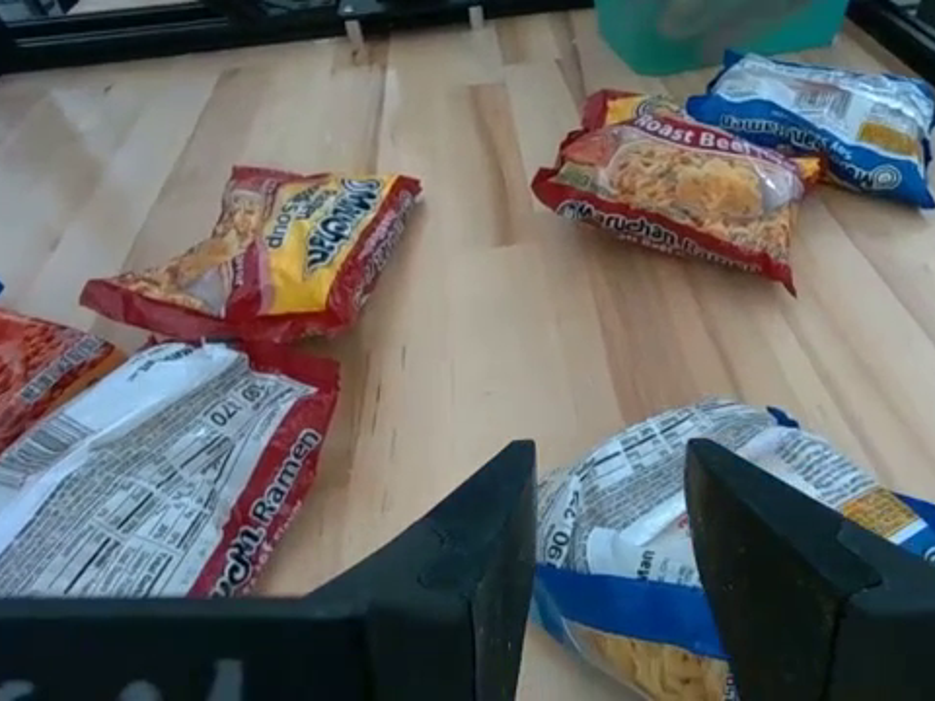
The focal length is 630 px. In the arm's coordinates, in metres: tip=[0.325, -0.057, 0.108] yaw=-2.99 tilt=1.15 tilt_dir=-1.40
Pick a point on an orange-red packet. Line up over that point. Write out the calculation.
Orange-red packet: at (271, 283)
Spot straight below the gripper: (611, 632)
Offset right in the picture ≈ -0.139 m
Offset up in the picture ≈ 0.152 m
Picture right, in the arm's axes = (cos(yaw), sin(yaw)) = (cos(-2.99), sin(-2.99)) = (-0.989, -0.151)
Picture up, in the arm's axes = (-sin(yaw), cos(yaw)) = (0.151, -0.989)
Move = offset right × picture right + offset up × picture up = -0.139 × (-0.989, -0.151) + 0.152 × (0.151, -0.989) = (0.160, -0.129) m
Target = tip + move = (0.325, -0.057) + (0.160, -0.129) = (0.485, -0.186) m
Distance to move = √(0.160² + (-0.129)²) = 0.206 m
Lined up already (within 0.02 m)? 0.206 ≥ 0.02, so no
